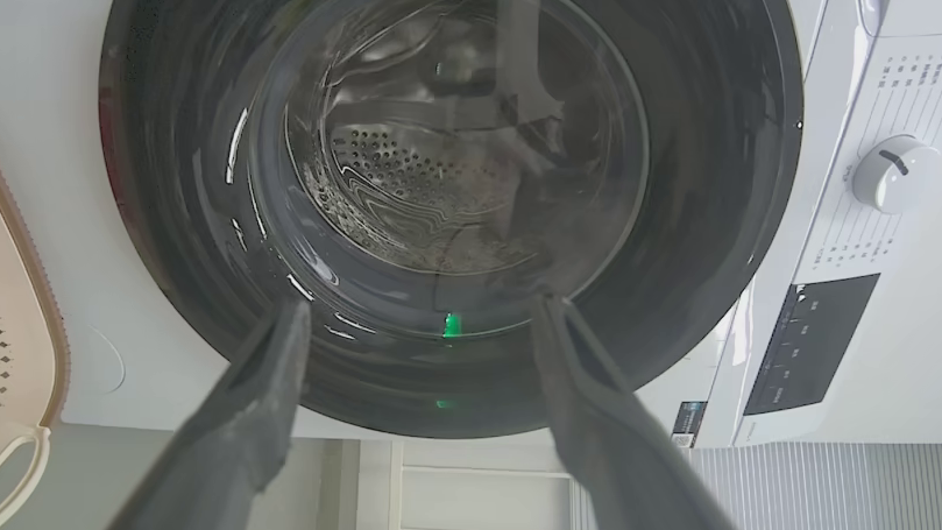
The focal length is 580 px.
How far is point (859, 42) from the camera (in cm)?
37.3
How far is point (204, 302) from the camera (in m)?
0.486
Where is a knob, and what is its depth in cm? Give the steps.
Pixel: (892, 175)
Opposite edges: (874, 207), (913, 137)
Size in pixels = √((913 - 874)² + (207 - 137)²) = 80 px
Actual size ≈ 5.6 cm
Distance from the camera = focal length · actual size / size in pixels = 580 · 5.6 / 80 = 40.6 cm
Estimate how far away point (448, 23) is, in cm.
42.5
